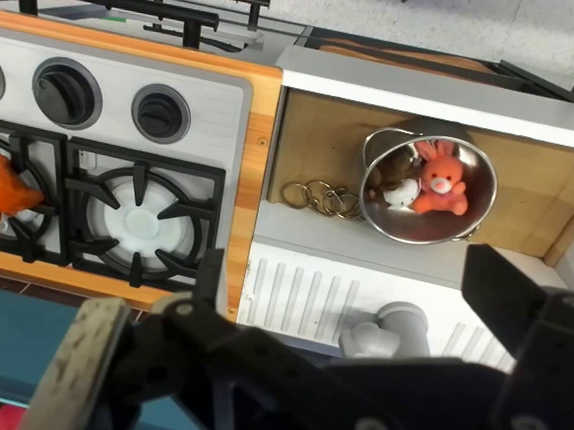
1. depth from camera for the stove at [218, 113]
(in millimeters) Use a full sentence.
Measured from the camera, the stove at [218, 113] is 344 millimeters away.
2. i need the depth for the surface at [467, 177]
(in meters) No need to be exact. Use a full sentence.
The range from the camera to the surface at [467, 177] is 0.42 meters.
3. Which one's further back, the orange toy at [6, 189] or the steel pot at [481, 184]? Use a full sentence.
Between the steel pot at [481, 184] and the orange toy at [6, 189], the one that lies farther from the camera is the steel pot.
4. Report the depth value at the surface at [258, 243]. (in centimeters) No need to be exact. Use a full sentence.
The distance from the camera to the surface at [258, 243] is 42 centimeters.
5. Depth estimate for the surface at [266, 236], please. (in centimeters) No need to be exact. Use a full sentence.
The z-distance from the camera to the surface at [266, 236] is 43 centimeters.
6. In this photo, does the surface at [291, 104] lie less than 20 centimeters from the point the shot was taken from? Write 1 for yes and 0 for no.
0
